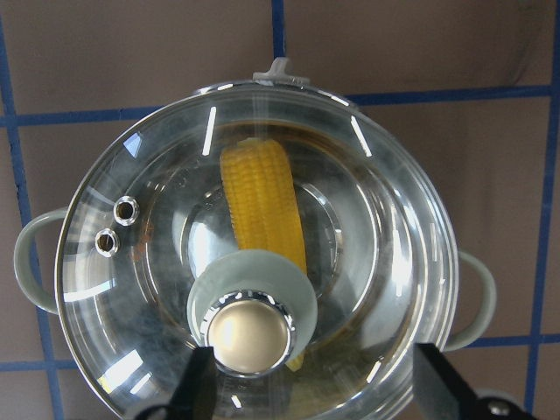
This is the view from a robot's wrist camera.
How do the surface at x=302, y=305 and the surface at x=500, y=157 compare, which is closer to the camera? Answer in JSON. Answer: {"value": "surface at x=302, y=305"}
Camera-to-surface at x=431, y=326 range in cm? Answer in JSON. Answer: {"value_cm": 25.4}
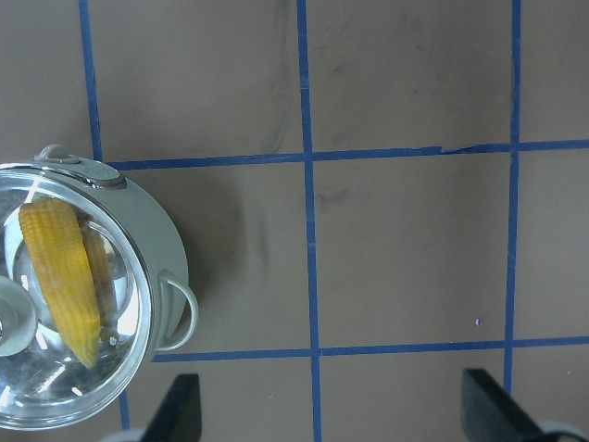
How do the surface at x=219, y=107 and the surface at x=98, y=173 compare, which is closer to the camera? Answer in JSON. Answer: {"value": "surface at x=98, y=173"}
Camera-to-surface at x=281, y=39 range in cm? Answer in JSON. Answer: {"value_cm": 47.6}
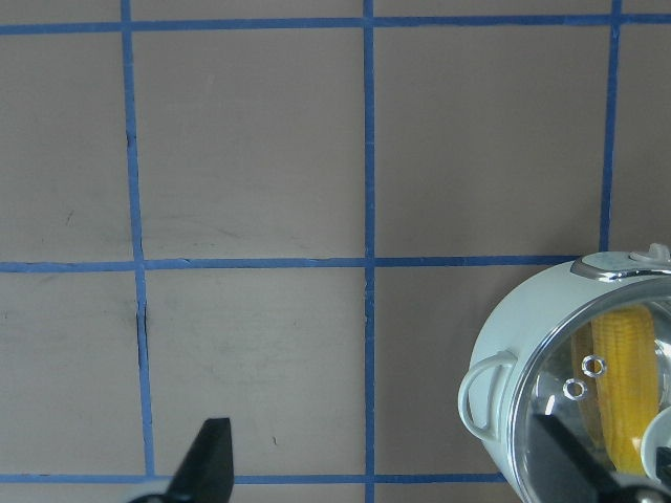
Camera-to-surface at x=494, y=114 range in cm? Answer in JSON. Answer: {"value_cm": 48.6}
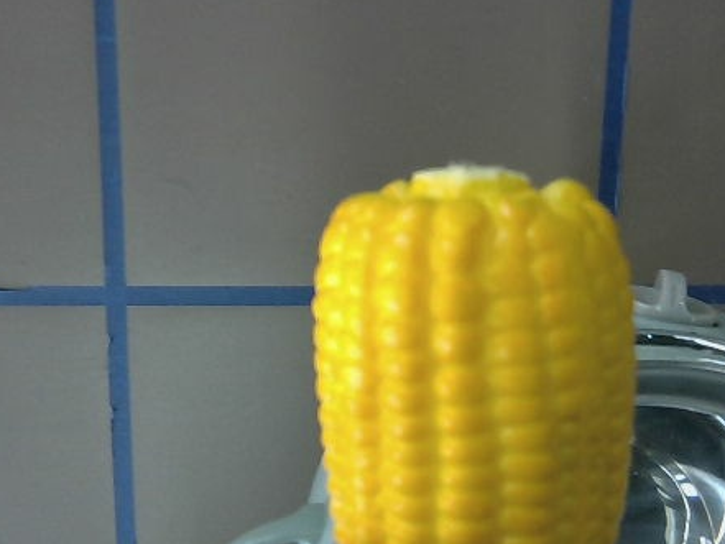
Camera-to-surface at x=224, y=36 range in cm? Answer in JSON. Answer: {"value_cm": 36.3}
